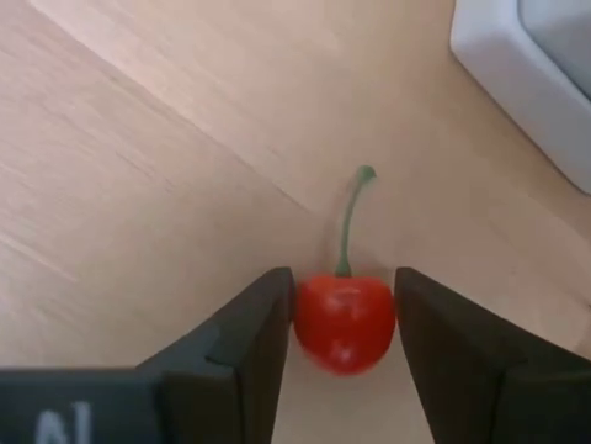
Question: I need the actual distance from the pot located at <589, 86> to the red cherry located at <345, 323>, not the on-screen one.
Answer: 8.3 cm

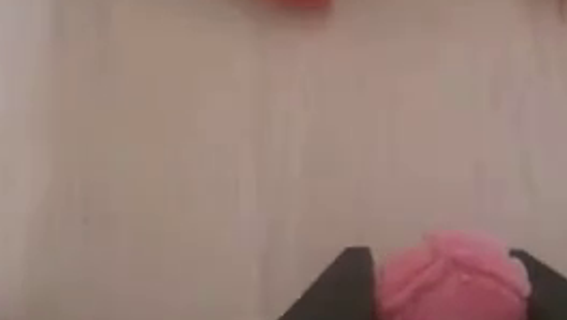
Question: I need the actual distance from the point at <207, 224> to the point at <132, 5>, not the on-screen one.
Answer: 5.3 cm

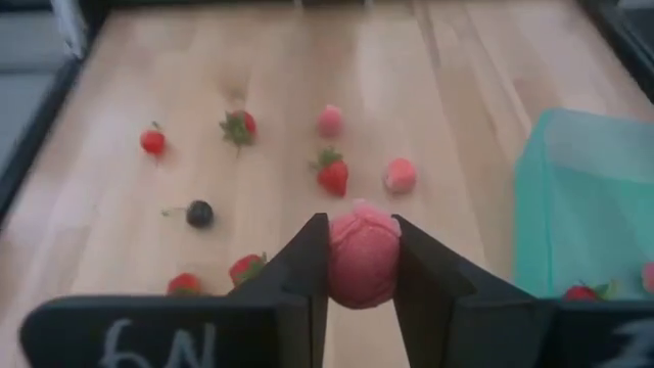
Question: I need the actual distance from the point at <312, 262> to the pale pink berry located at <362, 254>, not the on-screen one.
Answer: 1.7 cm

